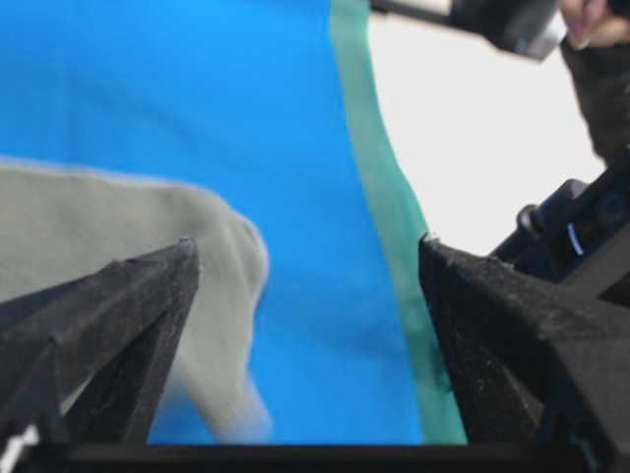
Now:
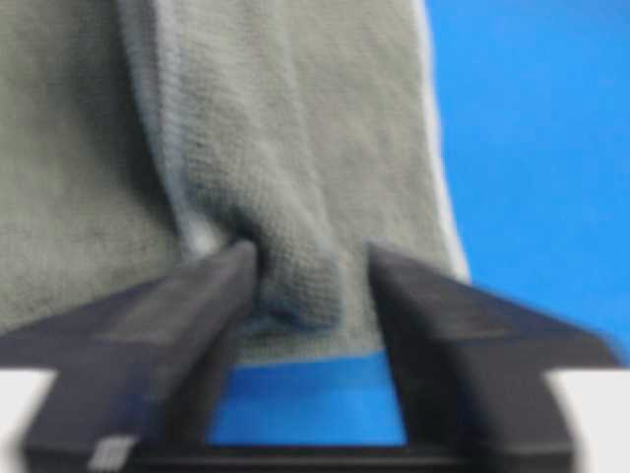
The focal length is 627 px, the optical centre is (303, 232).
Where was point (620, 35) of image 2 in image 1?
[312, 343]
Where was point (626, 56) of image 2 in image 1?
[314, 356]
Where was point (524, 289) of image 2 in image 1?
out of view
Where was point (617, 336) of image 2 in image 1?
out of view
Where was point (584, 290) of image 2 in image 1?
out of view
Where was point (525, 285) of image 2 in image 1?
out of view
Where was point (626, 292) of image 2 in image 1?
out of view
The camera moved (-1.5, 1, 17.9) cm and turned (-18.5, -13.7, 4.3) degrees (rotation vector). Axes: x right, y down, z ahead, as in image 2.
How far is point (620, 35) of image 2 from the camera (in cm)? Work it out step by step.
In image 1: (312, 343)
Lens distortion: small
With the camera's turn undone = (312, 343) rotated by (18.5, 13.7, -4.3) degrees = (467, 131)
Disparity in x = 467 - 620 = -153 px
Pixels from centre = 467 - 303 = 164 px
Depth = (focal length · move right - pixels from centre · move ahead) / disparity = (627 · (-1.5) - 164 · 17.9) / (-153) = (-940.5 - 2935.6) / (-153) = -3876.1 / (-153) = 25.3 cm
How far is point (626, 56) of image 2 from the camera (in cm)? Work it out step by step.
In image 1: (314, 356)
Lens distortion: small
With the camera's turn undone = (314, 356) rotated by (18.5, 13.7, -4.3) degrees = (470, 144)
Disparity in x = 470 - 626 = -156 px
Pixels from centre = 470 - 303 = 167 px
Depth = (focal length · move right - pixels from centre · move ahead) / disparity = (627 · (-1.5) - 167 · 17.9) / (-156) = (-940.5 - 2989.3) / (-156) = -3929.8 / (-156) = 25.2 cm
